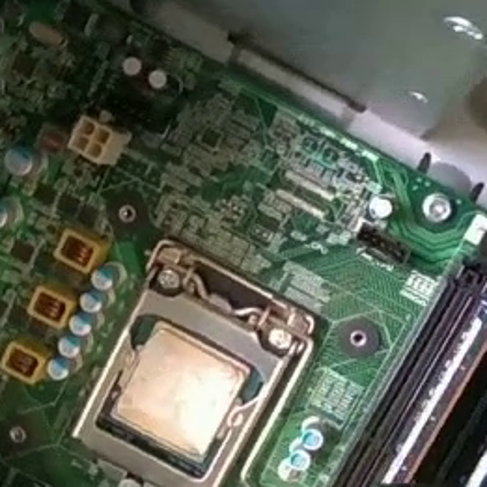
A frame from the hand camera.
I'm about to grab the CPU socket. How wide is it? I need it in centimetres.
~5.0 centimetres.
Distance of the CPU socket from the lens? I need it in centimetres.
~21.0 centimetres.
